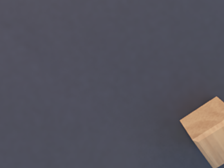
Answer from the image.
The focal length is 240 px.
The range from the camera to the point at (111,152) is 11.7 cm.
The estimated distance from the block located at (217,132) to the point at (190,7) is 5.0 cm.
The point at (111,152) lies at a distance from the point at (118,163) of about 0.8 cm.
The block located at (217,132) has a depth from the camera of 9.3 cm.
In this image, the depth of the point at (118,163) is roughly 11.9 cm.
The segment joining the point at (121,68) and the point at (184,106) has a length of 3.5 cm.
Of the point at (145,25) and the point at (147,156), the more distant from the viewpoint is the point at (147,156).
